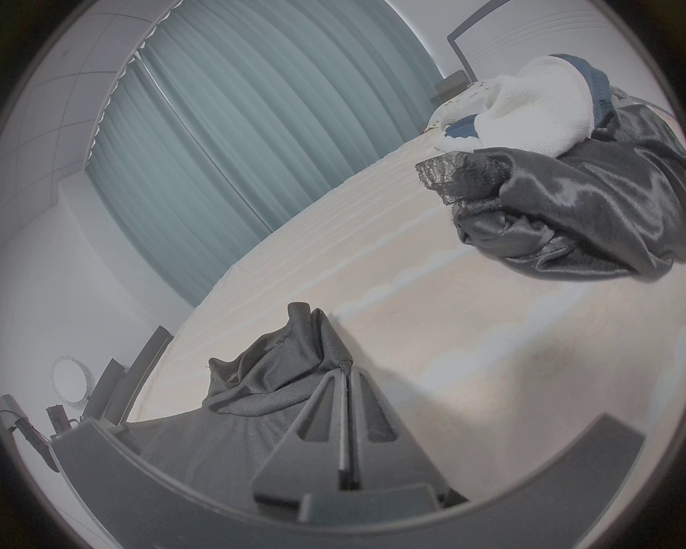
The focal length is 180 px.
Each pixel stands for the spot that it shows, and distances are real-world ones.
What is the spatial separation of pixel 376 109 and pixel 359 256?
1337 mm

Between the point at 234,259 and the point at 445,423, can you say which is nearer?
the point at 445,423

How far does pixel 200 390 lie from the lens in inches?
7.58

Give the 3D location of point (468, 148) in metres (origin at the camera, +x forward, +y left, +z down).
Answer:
(0.128, -0.114, -0.114)

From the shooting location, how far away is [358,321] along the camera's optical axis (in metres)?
0.133

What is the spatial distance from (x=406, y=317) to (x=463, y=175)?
3.80 inches

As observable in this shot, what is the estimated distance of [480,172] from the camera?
8.7 centimetres

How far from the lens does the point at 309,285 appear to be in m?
0.226

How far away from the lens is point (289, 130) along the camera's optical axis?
1.039 meters

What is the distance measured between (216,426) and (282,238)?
0.622 m

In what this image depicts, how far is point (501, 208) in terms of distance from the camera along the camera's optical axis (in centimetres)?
8.5

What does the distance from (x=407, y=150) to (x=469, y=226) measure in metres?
0.683

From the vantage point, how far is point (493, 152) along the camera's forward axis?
0.269ft

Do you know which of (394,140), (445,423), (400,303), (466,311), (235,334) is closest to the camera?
(445,423)

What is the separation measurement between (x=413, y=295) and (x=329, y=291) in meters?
0.091

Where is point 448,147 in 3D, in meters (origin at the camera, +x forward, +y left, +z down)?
(0.165, -0.120, -0.143)

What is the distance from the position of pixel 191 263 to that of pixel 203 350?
1.830 metres

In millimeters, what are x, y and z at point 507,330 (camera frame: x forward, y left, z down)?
(68, -79, 26)

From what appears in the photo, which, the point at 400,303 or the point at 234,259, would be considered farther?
the point at 234,259

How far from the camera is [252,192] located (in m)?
1.269

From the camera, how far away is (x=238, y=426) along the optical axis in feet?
0.340

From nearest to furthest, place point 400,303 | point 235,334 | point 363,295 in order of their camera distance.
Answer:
point 400,303, point 363,295, point 235,334

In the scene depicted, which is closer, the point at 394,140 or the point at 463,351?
the point at 463,351
